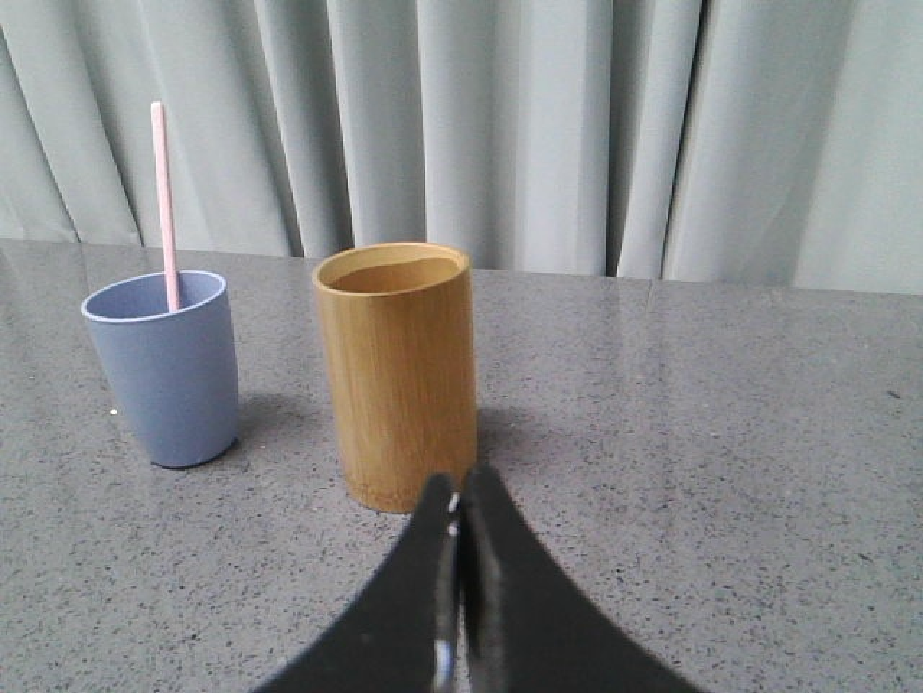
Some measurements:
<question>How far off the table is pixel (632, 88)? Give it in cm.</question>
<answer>17.1 cm.</answer>
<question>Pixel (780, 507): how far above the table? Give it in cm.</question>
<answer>0.0 cm.</answer>
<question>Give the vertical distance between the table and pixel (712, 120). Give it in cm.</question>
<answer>14.6 cm.</answer>
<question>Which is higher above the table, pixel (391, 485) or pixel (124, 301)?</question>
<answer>Pixel (124, 301).</answer>
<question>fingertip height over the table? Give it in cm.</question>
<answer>17.1 cm.</answer>
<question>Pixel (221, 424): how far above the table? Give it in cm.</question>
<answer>2.4 cm.</answer>
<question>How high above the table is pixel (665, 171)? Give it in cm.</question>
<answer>10.2 cm.</answer>
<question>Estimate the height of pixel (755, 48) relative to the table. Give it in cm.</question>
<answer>20.2 cm.</answer>
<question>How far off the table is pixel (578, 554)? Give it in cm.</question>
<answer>0.0 cm.</answer>
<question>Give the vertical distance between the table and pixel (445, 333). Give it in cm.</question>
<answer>10.3 cm.</answer>
